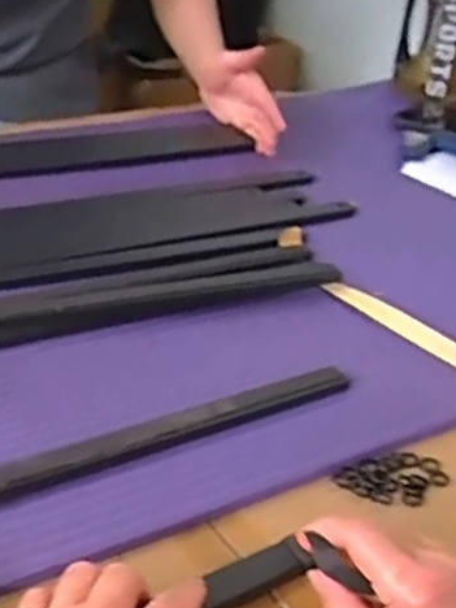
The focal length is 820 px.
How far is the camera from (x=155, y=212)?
811 millimetres

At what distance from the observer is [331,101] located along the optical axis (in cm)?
104.2

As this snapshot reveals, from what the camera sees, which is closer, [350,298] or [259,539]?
[259,539]

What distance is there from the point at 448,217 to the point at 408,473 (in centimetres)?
46.5

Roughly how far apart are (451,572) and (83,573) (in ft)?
0.56

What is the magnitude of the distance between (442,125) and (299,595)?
81.8 cm

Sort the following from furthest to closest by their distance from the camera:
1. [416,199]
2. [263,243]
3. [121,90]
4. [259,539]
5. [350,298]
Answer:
1. [121,90]
2. [416,199]
3. [263,243]
4. [350,298]
5. [259,539]

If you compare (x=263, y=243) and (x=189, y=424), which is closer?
(x=189, y=424)

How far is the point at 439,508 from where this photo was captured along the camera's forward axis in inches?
19.57

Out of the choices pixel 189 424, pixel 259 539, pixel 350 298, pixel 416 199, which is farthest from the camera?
pixel 416 199

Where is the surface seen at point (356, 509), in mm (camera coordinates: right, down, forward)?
(77, 123, 488)

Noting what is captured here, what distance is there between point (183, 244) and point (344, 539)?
0.44m

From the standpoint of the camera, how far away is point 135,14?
5.086 ft

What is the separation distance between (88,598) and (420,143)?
2.612ft

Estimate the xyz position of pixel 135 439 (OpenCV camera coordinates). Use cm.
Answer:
(-5.6, 8.2, 49.3)

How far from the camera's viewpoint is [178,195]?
843 millimetres

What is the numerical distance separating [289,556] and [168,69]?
1.07 metres

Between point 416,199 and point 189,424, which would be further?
point 416,199

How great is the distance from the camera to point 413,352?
0.64m

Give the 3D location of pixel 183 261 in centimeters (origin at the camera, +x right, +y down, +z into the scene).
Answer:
(-4.1, -3.8, 76.5)

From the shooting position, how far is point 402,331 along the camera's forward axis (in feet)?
2.14

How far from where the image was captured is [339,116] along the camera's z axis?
1.03m

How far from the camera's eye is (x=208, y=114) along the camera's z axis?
107.0 centimetres
